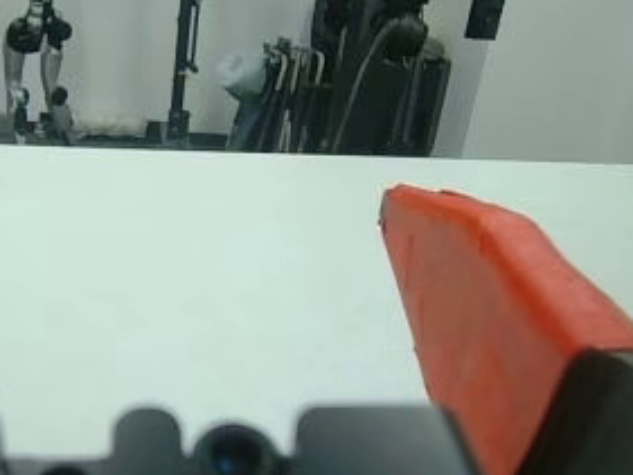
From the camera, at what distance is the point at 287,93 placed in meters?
2.419

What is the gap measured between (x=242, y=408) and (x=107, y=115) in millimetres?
2396

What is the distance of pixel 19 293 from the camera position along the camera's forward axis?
0.332 metres

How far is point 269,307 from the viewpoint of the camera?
37.4 centimetres

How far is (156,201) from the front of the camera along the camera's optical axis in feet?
1.724

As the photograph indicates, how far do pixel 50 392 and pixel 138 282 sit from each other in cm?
12.5

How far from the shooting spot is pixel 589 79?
2578mm

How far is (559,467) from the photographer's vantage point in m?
0.090

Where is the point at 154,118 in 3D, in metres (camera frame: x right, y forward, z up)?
(-0.606, 2.532, 0.457)

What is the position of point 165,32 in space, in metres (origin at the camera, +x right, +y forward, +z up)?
(-0.541, 2.444, 0.750)

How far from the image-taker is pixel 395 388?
1.030 feet

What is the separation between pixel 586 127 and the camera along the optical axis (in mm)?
2629

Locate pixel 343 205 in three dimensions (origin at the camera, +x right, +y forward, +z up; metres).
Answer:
(0.021, 0.594, 0.026)

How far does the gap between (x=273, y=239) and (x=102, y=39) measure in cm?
217.3

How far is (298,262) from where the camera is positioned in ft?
1.471
